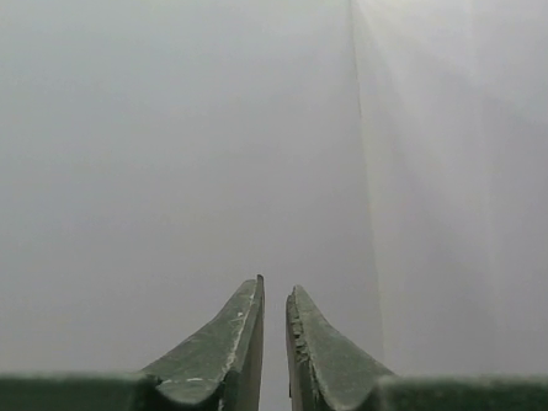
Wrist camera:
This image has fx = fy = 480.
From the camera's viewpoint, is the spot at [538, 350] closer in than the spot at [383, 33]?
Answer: Yes.
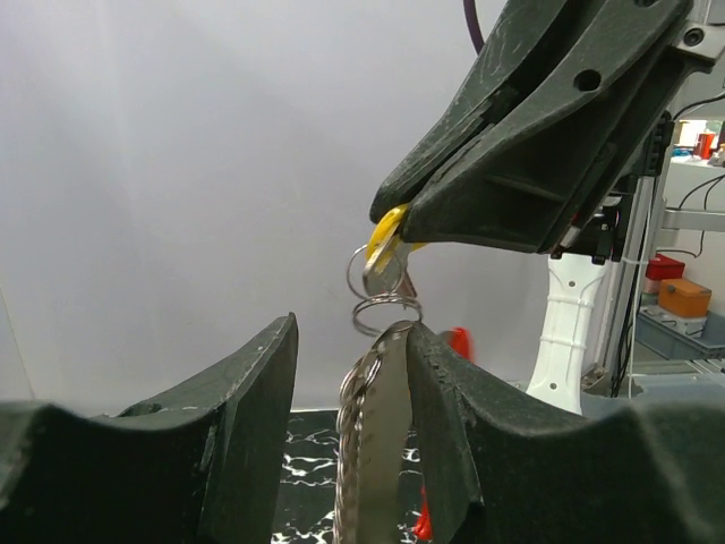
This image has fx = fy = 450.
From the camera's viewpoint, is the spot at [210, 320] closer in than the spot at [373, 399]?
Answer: No.
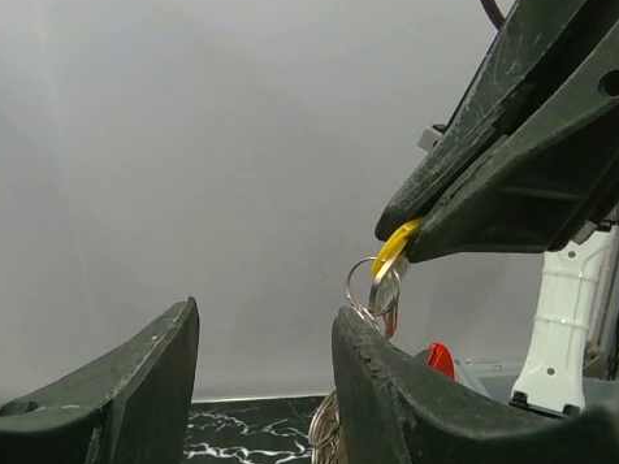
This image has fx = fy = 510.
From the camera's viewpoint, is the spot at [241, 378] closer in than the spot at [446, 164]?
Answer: No.
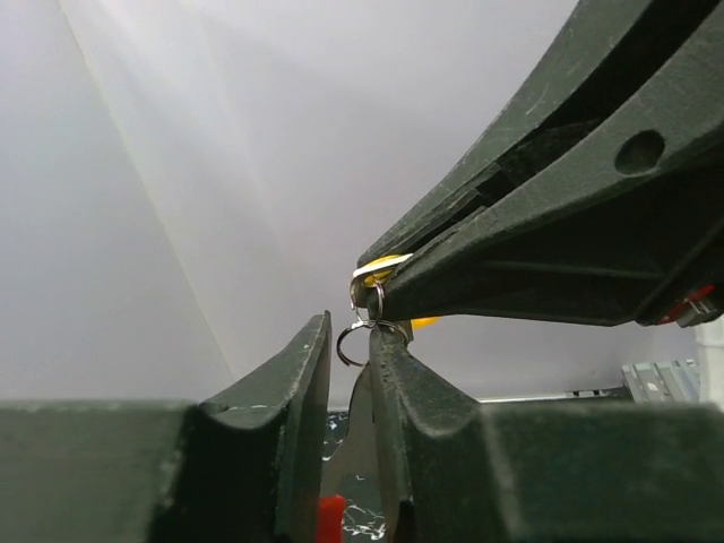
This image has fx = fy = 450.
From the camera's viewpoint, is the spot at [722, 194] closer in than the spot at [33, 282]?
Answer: Yes.
